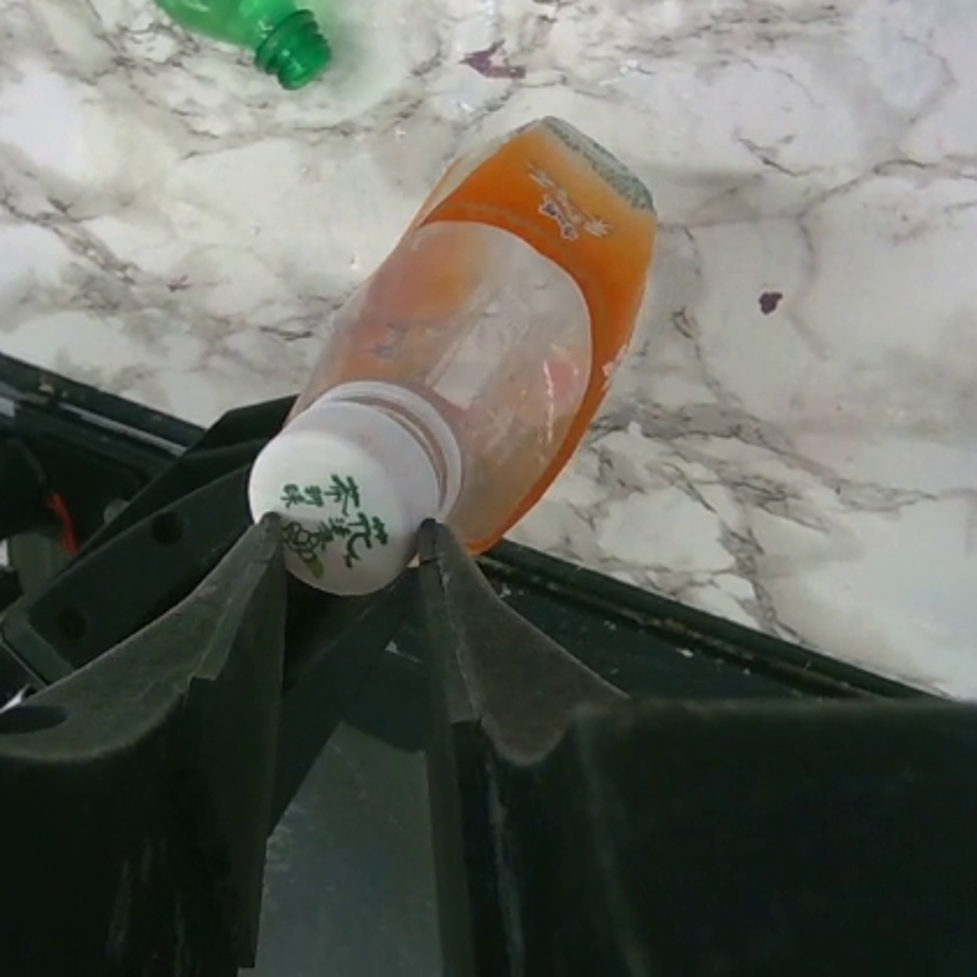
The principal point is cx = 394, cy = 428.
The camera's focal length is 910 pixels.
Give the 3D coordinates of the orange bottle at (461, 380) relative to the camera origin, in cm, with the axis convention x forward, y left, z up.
[17.5, -1.3, 0.9]

